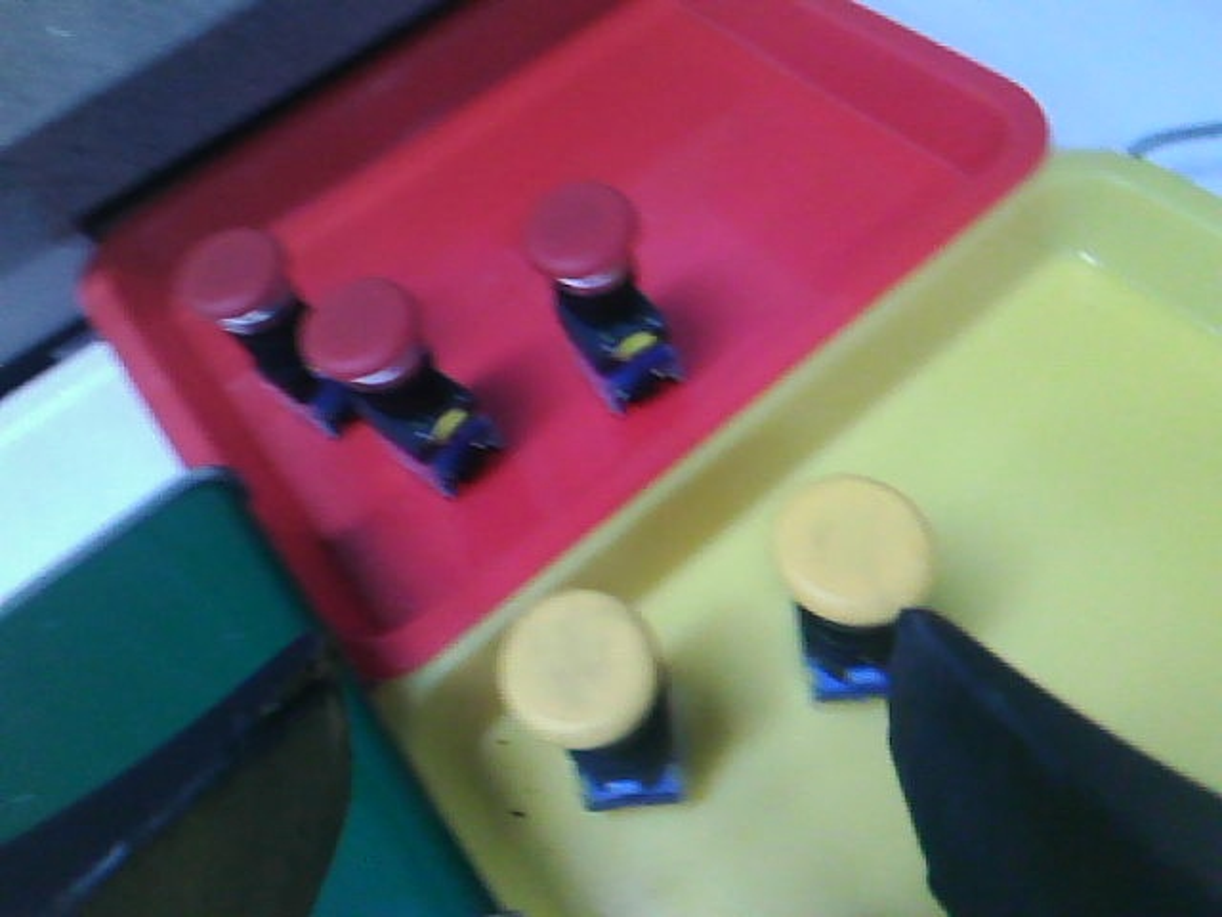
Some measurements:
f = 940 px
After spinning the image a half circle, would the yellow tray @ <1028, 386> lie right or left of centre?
Left
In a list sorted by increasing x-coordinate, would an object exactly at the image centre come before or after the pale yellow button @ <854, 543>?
Before
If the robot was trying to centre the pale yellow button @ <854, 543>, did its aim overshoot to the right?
No
